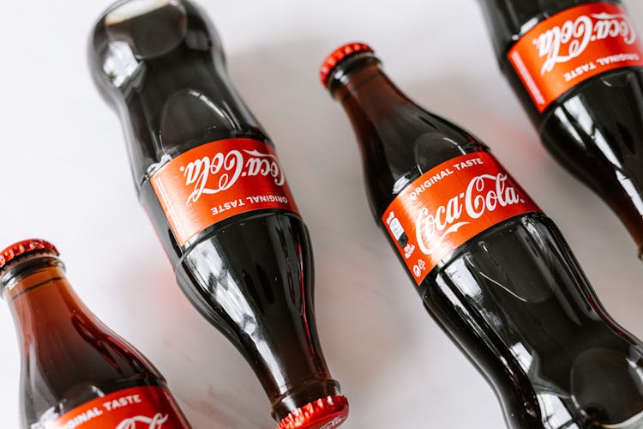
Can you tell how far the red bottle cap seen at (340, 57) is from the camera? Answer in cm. 55.4
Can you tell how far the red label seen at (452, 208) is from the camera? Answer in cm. 50.1
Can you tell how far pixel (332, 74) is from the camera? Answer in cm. 56.0
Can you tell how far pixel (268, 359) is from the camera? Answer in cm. 50.2
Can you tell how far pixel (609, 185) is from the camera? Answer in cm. 54.7
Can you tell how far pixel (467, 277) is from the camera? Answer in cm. 49.7
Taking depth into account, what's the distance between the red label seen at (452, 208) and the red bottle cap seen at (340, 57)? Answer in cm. 10.7
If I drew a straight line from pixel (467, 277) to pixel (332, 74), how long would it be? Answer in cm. 13.5
